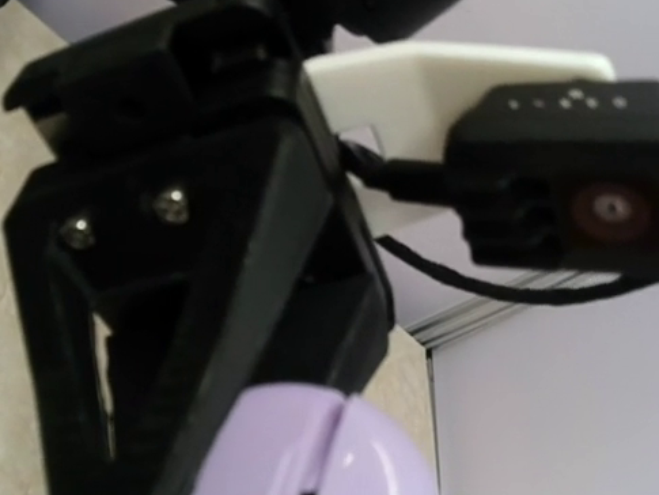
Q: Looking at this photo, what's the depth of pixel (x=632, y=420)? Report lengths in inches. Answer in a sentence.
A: From where the picture was taken, pixel (x=632, y=420) is about 29.6 inches away.
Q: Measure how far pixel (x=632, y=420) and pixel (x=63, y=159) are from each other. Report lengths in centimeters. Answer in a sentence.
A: The Euclidean distance from pixel (x=632, y=420) to pixel (x=63, y=159) measures 76.2 centimeters.
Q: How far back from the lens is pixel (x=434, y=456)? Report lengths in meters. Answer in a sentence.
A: From the viewpoint of this photo, pixel (x=434, y=456) is 0.851 meters away.
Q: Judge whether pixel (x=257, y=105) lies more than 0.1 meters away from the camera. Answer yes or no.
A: yes
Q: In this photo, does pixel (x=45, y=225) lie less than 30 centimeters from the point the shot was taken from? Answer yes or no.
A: yes
